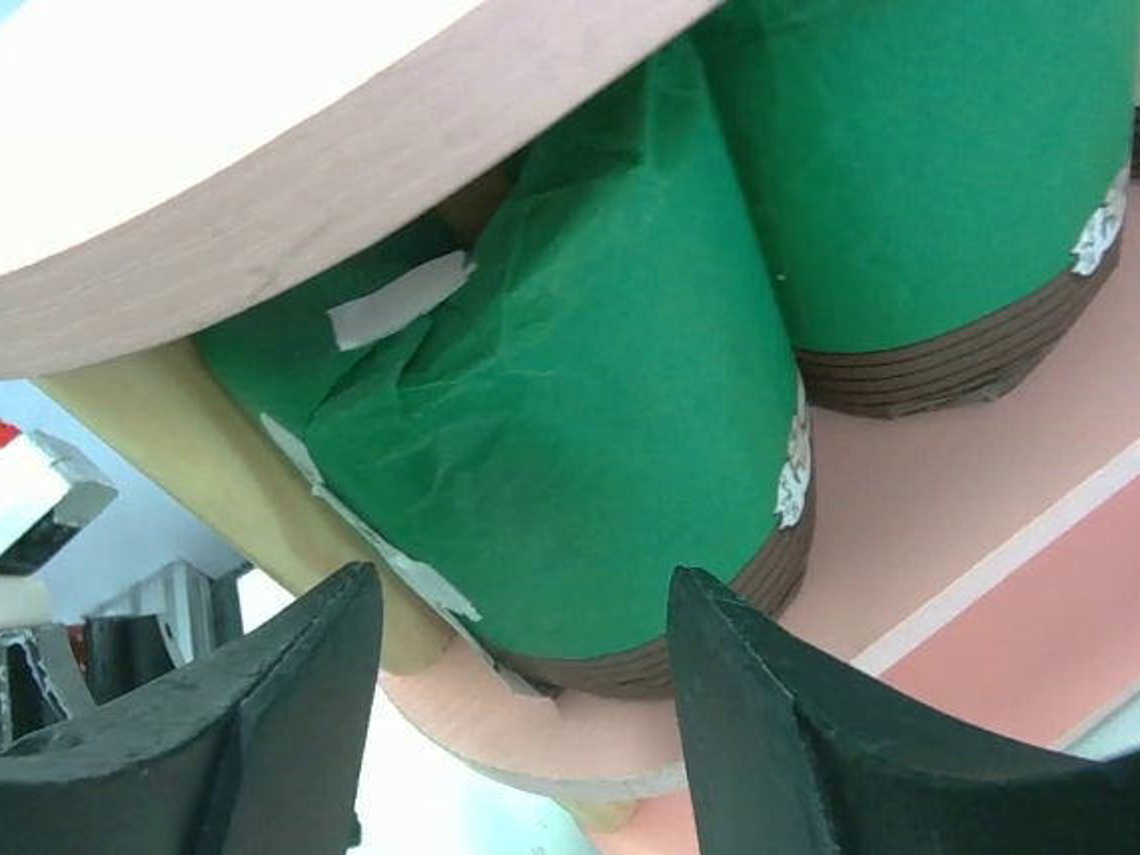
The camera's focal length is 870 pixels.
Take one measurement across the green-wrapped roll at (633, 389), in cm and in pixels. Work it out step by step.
Actual span: about 9.0 cm
Endpoints: (381, 544), (773, 304)
Apparent span = sqrt((773 - 381)^2 + (544 - 304)^2) = 460 px
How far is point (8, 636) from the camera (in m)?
0.221
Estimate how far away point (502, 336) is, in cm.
13.4
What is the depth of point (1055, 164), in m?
0.175
